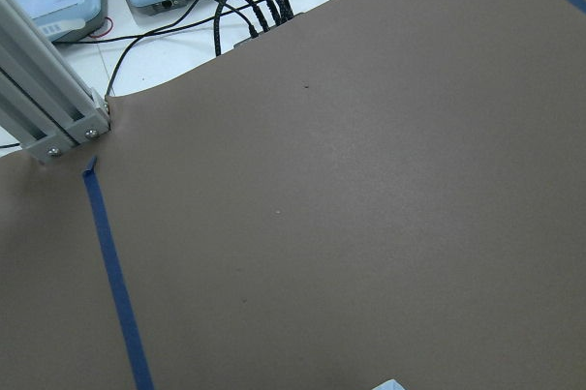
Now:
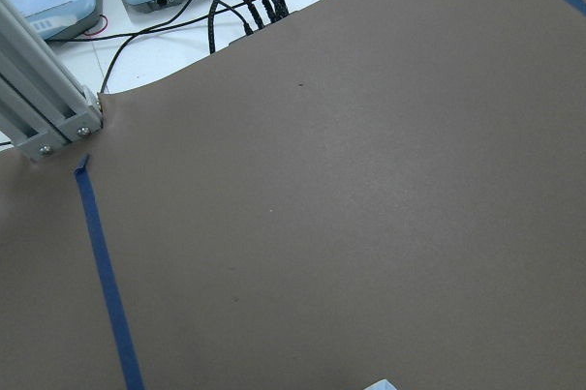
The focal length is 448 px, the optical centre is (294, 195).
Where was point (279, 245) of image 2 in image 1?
[286, 246]
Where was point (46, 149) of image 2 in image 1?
[55, 151]
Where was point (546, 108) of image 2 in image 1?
[552, 110]
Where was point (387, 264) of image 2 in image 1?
[394, 265]
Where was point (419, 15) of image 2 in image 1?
[425, 16]
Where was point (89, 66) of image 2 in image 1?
[95, 68]
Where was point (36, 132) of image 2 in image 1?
[44, 134]
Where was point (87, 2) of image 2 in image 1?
[93, 4]
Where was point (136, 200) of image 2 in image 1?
[143, 202]
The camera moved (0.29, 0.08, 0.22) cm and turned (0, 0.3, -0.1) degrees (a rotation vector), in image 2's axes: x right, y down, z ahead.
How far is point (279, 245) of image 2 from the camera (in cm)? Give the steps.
Same point in image 1: (286, 246)
Lens distortion: small
Without the rotation = (286, 246) rotated by (0, -0.3, 0.1) degrees = (284, 246)
Parallax in x = 284 - 279 = 5 px, too small to triangulate
Depth by eye ≈ 29.2 cm
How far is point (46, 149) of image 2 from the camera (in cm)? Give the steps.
Same point in image 1: (55, 151)
Lens distortion: small
Without the rotation = (55, 151) rotated by (0, -0.3, 0.1) degrees = (52, 150)
Parallax in x = 52 - 46 = 6 px, too small to triangulate
Depth by eye ≈ 35.6 cm
